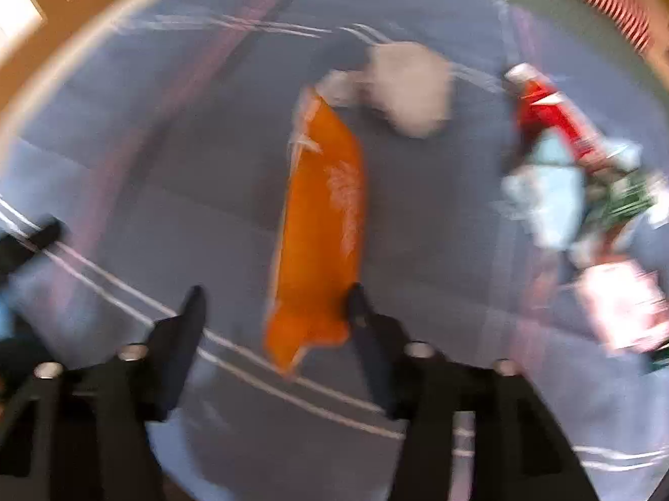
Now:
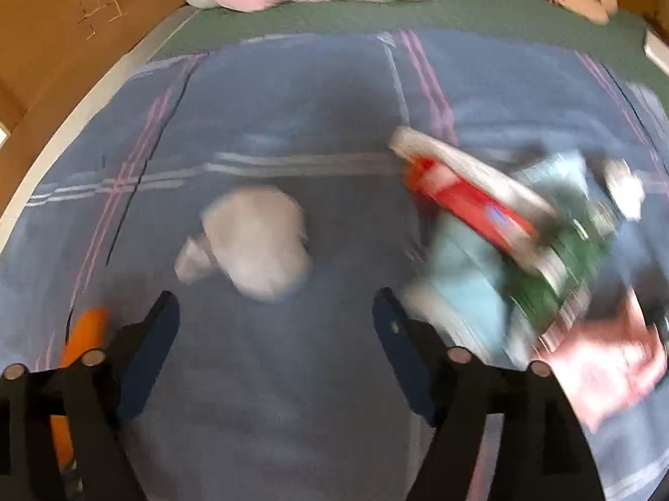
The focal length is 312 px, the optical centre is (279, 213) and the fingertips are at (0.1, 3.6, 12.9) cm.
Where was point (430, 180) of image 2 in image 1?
[540, 104]
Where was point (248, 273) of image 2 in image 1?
[405, 104]
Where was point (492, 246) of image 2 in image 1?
[579, 162]
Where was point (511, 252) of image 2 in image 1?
[594, 169]
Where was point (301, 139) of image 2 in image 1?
[431, 41]
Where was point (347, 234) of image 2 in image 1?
[465, 119]
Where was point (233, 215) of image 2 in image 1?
[406, 53]
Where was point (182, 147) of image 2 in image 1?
[314, 11]
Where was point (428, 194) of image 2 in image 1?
[536, 114]
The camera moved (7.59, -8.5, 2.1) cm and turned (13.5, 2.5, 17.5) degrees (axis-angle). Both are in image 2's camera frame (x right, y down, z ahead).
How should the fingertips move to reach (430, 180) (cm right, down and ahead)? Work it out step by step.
In image 1: (540, 104)
Lens distortion: too large to triangulate
Depth ≈ 17.3 cm
Right of the camera ≈ 9.2 cm
Down from the camera ≈ -2.1 cm
From the fingertips = (right, down, depth) − fingertips = (9.2, -2.1, 17.3) − (0.1, 3.6, 12.9) = (9.1, -5.7, 4.4) cm
Between the fingers? no
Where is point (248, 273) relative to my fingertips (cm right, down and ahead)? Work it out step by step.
In image 1: (405, 104)
Lens distortion: too large to triangulate
Depth ≈ 18.2 cm
Right of the camera = (x − centre x) × depth ÷ focal length = (248 − 279) × 18.2 ÷ 312 = -1.8 cm
Down from the camera = (y − centre y) × depth ÷ focal length = (273 − 213) × 18.2 ÷ 312 = 3.5 cm
From the fingertips = (right, down, depth) − fingertips = (-1.8, 3.5, 18.2) − (0.1, 3.6, 12.9) = (-1.9, -0.1, 5.3) cm
Between the fingers? no
